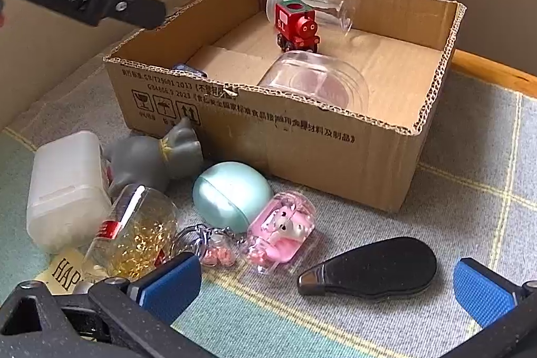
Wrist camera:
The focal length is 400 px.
**From the viewpoint of the camera, is the red label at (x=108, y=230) to the right or left of the pink keychain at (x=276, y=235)?**
left

**Which way across the photo must the cardboard box at (x=401, y=40) be dragged so that it reaches the grey cat toy? Answer right or left.**
left

**Destination is the grey cat toy. Moving the cardboard box at (x=401, y=40) there: closer to the camera or farther from the camera?**
closer

